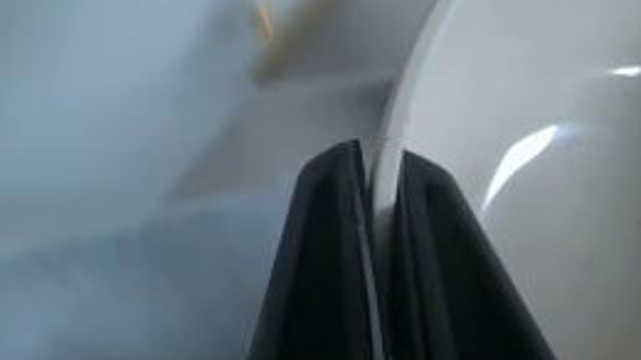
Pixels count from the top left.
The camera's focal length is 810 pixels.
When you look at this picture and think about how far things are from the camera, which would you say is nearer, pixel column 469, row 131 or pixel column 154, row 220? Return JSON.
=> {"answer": "pixel column 469, row 131"}
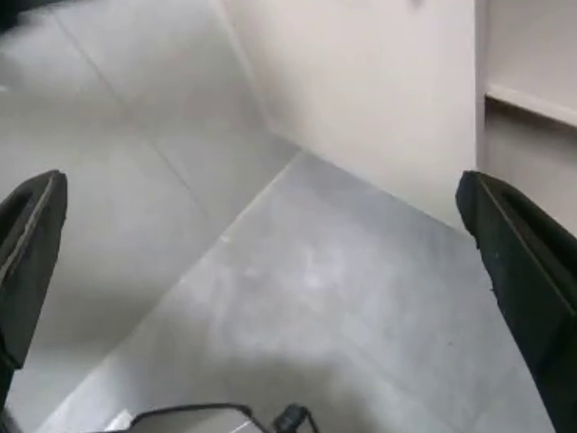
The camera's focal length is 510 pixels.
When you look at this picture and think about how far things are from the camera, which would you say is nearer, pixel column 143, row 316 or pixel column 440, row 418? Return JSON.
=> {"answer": "pixel column 440, row 418"}
